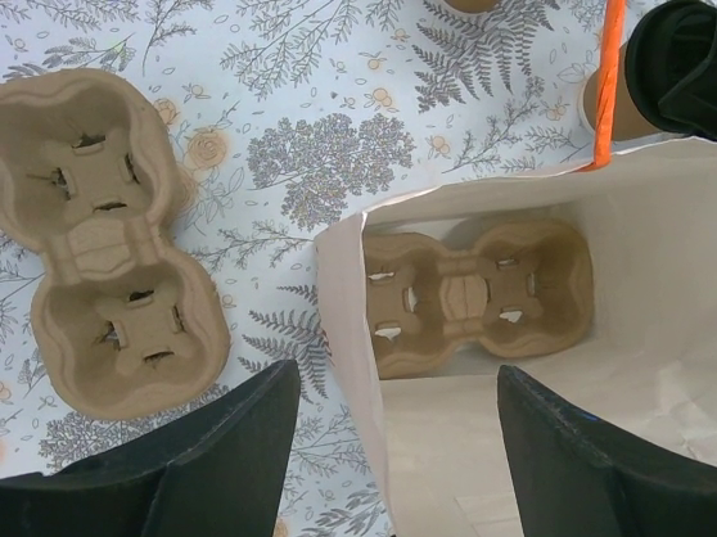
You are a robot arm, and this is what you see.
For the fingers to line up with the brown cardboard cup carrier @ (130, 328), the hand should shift 18.9 cm left.
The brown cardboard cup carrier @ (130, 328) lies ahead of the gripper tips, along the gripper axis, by 13.3 cm.
